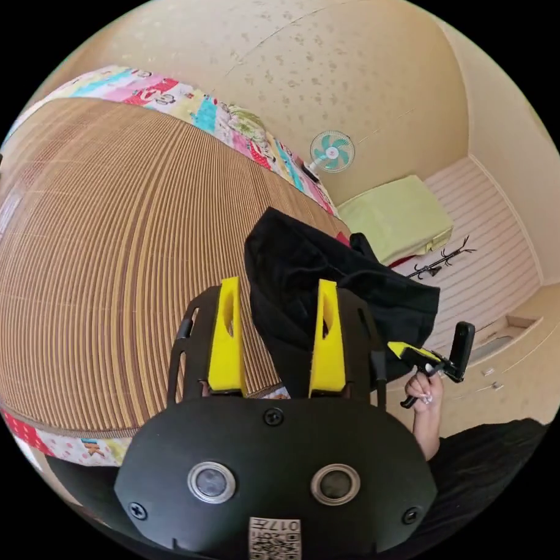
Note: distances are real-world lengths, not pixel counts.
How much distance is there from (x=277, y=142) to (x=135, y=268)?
1.56 metres

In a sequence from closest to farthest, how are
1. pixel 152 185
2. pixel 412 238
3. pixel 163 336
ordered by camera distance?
pixel 163 336, pixel 152 185, pixel 412 238

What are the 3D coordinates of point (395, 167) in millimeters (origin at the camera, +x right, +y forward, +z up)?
(1509, 1671, 1477)

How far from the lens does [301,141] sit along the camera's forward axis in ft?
4.35

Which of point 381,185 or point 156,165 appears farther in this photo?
point 381,185

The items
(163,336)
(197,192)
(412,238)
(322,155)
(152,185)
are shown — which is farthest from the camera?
(412,238)

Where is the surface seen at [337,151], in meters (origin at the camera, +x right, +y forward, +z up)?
(0.491, 1.193, 1.101)

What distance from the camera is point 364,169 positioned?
67.03 inches

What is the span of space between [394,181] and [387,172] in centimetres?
20.3

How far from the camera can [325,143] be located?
1.17 metres

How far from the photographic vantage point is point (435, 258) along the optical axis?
1777mm

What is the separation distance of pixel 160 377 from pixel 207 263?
21.7cm

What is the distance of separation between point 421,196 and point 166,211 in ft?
8.68

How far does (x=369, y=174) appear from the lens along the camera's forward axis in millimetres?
1770

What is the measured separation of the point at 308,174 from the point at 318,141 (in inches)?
12.23

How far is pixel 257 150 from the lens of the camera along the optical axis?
2.737ft

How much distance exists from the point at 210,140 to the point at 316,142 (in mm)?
1083

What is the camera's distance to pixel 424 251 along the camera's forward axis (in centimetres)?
180.8

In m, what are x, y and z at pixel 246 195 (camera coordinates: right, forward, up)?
(-0.111, 0.536, 0.284)

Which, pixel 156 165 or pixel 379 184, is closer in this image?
pixel 156 165

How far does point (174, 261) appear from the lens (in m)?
0.27

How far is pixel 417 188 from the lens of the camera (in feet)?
5.46
